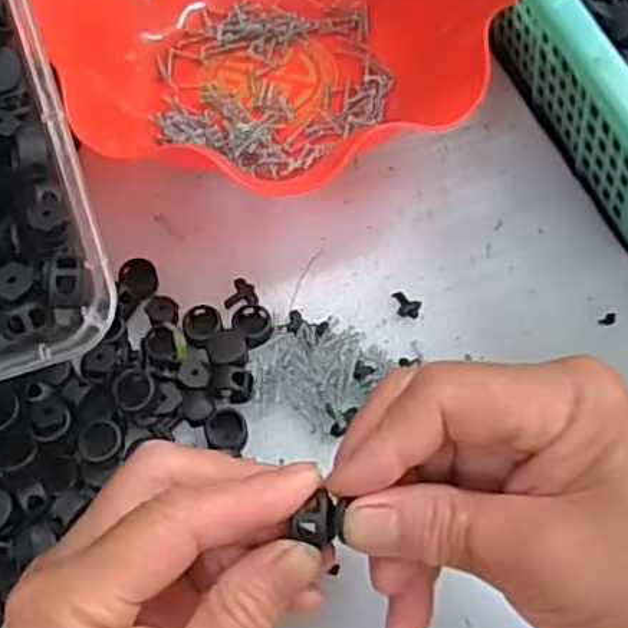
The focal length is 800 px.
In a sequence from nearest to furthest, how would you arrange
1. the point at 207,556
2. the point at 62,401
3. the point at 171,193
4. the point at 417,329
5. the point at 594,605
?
the point at 594,605, the point at 207,556, the point at 62,401, the point at 417,329, the point at 171,193

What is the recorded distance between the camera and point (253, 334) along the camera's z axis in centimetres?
34.1

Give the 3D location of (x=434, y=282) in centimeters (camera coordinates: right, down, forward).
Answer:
(5.2, -1.4, 35.8)

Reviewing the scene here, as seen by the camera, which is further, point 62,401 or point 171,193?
point 171,193

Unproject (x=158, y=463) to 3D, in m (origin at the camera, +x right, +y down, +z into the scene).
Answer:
(-0.045, 0.043, 0.232)

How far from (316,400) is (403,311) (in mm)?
56

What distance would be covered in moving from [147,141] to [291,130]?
0.234 ft

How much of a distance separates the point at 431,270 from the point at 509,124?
0.309 ft

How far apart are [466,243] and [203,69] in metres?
0.169

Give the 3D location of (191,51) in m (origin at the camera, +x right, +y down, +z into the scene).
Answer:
(-0.066, -0.143, 0.425)

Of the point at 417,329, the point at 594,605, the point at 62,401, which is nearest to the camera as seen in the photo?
the point at 594,605

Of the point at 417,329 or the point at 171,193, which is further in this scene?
the point at 171,193

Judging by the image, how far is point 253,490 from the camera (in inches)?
8.69

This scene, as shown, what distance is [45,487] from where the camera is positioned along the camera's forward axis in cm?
30.0

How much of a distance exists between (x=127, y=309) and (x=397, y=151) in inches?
6.02

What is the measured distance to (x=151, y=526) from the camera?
8.08 inches

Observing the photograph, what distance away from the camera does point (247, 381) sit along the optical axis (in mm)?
323

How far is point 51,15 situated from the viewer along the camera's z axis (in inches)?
14.60

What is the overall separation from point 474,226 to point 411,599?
0.184m

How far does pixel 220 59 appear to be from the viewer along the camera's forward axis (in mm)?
422

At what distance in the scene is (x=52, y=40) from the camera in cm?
36.6

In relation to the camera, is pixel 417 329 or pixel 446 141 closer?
pixel 417 329

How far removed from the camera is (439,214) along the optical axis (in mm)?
375
